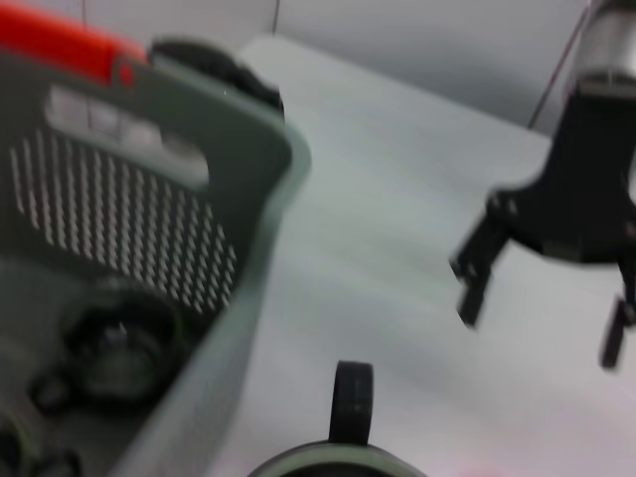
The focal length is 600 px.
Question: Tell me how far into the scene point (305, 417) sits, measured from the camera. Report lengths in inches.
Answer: Roughly 16.5in.

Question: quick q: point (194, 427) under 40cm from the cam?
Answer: Yes.

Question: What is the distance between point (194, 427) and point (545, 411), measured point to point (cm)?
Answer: Roughly 30.6cm.

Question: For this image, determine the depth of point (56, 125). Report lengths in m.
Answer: Roughly 0.378m.

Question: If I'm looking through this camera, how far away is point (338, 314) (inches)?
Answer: Roughly 19.4in.

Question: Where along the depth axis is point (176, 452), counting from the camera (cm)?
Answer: Roughly 24.4cm.

